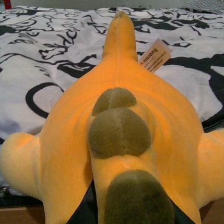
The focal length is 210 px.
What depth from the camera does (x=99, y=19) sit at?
2.930ft

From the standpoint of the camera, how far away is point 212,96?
10.39 inches

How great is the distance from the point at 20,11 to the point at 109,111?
51.37 inches

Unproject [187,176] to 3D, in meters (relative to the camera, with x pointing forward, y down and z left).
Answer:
(0.119, 0.036, -0.043)

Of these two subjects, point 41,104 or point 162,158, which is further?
point 41,104

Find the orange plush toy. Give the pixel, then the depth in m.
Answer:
(116, 126), 0.070 m

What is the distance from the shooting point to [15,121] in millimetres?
221

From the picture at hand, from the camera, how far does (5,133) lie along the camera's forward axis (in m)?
0.225

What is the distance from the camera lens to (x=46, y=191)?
114 millimetres

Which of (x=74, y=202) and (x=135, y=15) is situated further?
(x=135, y=15)

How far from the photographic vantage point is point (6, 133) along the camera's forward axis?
0.737 ft

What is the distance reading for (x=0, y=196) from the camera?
244 millimetres

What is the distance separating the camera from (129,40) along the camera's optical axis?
0.658 ft

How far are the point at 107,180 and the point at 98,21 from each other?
890mm

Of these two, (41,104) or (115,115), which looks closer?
(115,115)

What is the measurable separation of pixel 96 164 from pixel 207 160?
0.303ft

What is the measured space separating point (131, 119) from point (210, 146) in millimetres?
92

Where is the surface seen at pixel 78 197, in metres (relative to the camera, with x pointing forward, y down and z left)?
(0.100, 0.042, 0.016)
